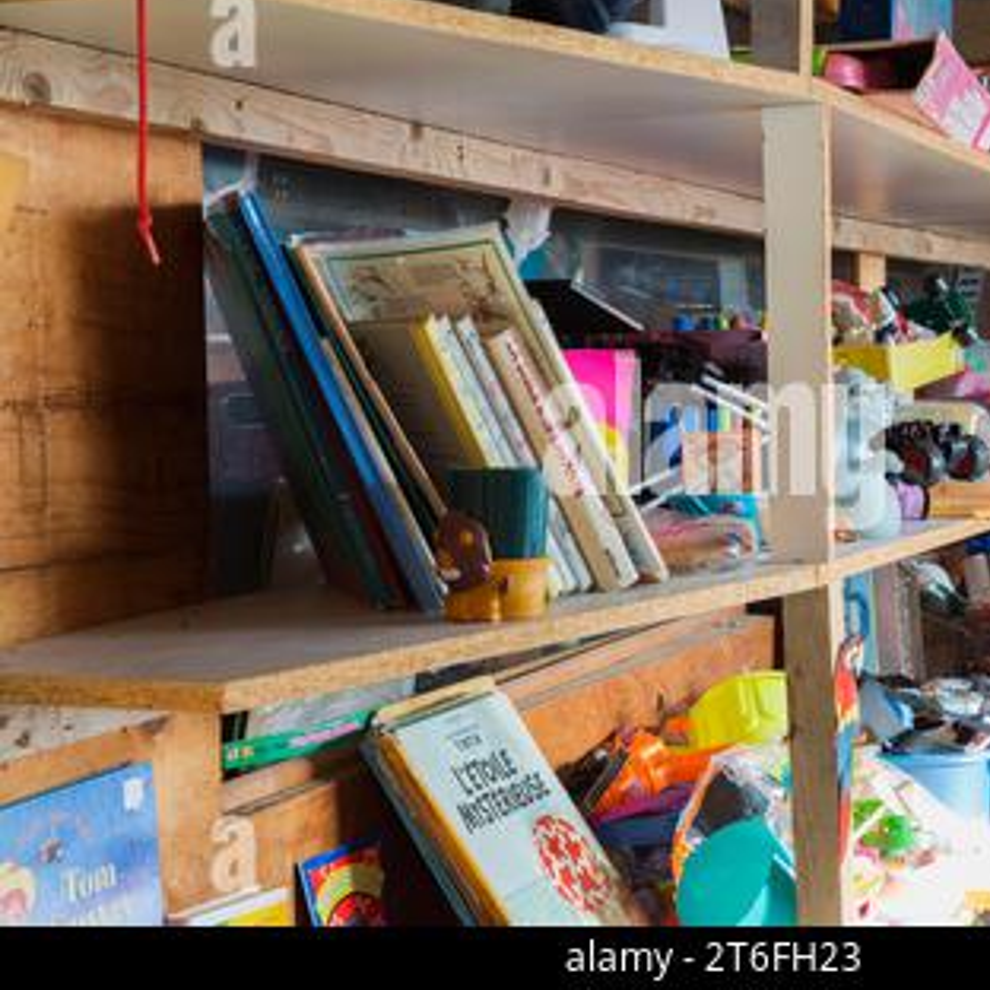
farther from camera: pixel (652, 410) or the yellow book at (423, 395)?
pixel (652, 410)
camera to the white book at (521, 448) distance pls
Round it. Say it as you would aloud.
one hundred eighty-three centimetres
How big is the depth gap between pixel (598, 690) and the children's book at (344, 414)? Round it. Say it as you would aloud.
sixty-four centimetres
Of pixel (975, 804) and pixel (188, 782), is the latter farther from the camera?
no
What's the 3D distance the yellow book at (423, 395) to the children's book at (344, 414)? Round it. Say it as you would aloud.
seven centimetres
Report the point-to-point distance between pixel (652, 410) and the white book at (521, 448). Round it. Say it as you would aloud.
thirty-two centimetres
